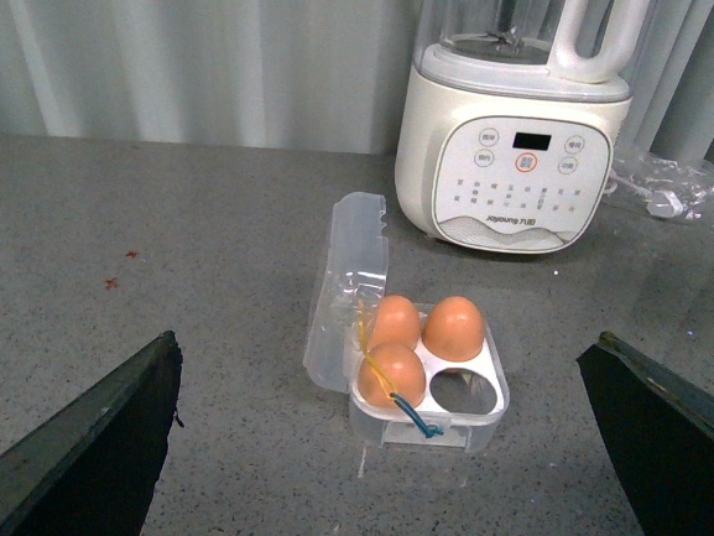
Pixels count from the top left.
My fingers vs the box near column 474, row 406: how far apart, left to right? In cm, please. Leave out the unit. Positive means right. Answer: 8
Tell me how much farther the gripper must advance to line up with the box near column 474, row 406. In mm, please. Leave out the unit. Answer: 139
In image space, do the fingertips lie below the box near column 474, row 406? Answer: no
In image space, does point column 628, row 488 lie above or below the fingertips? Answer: below
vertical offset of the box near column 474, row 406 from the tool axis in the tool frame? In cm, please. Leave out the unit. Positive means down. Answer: 17
